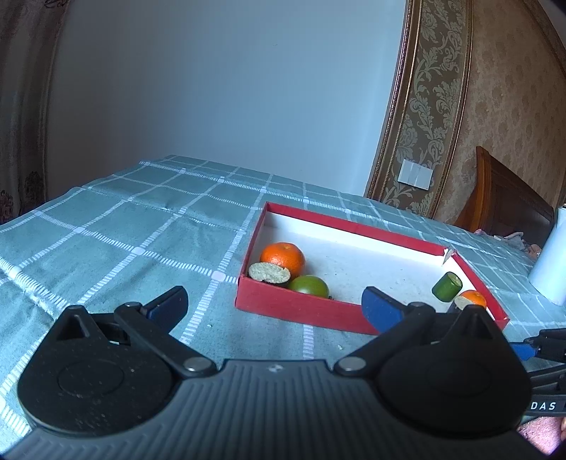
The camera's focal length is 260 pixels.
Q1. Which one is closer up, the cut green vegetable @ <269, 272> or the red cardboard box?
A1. cut green vegetable

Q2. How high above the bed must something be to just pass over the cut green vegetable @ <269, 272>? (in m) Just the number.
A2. 0.035

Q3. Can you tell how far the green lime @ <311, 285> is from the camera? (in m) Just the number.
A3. 0.207

